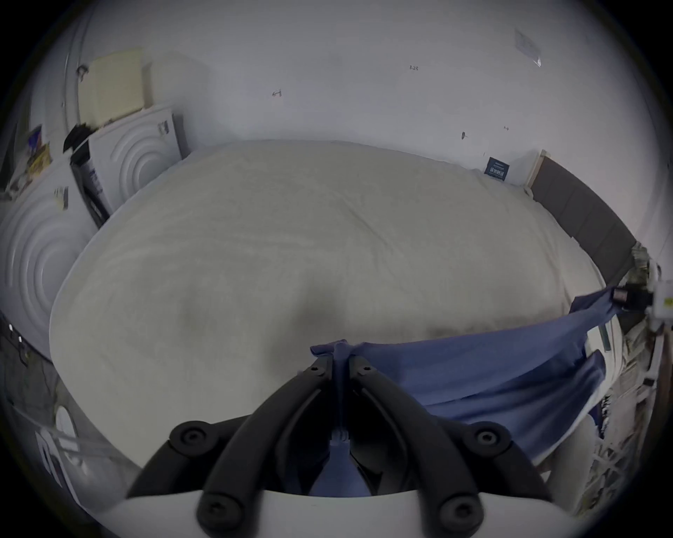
Question: Estimate the camera's range to the point at (332, 126). Measure in inches. Format: JSON
Answer: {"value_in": 33.1}

Question: Between the point at (263, 126) and the point at (332, 126), what's the distance? Measure in inches. Format: JSON
Answer: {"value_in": 14.4}

Question: Which is the closer of the two, the point at (298, 334) or the point at (478, 210)? Format: JSON
Answer: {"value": "point at (298, 334)"}

